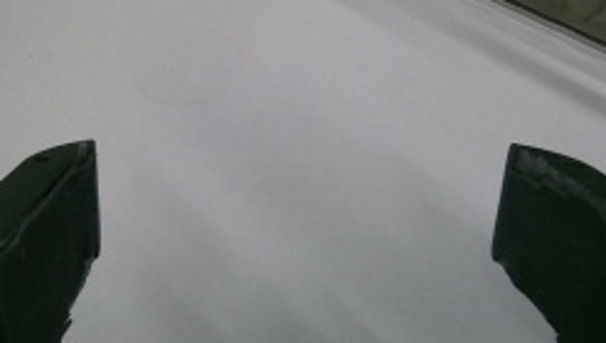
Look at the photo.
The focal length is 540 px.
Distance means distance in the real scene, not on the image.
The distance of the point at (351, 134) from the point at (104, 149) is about 7.8 cm.
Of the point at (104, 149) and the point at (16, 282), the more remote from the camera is the point at (104, 149).
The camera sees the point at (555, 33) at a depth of 20.0 cm.
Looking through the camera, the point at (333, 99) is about 17.8 cm away.
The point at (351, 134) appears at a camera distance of 17.0 cm.
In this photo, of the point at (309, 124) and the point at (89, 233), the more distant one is the point at (309, 124).
